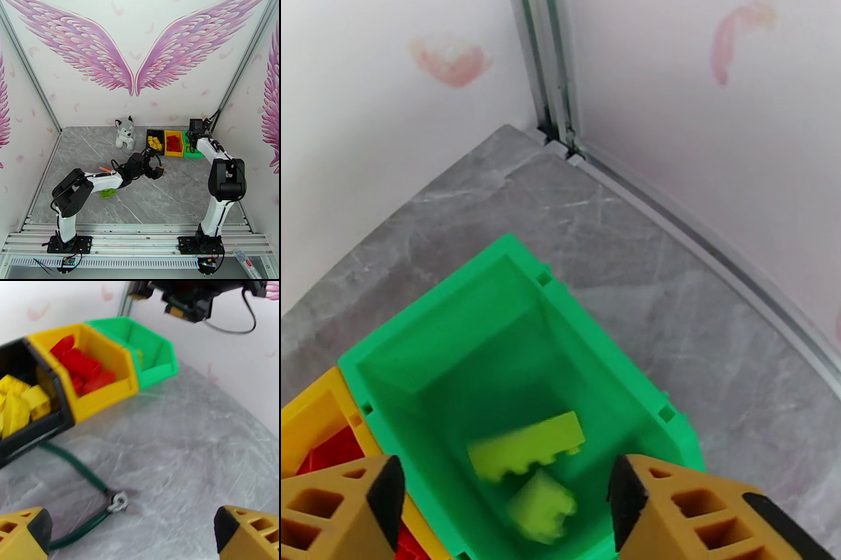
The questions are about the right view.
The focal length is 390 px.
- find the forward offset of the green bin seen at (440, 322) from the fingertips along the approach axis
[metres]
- 0.123 m along the approach axis.
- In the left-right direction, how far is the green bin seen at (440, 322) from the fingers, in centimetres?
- My estimate is 3.7 cm to the left.
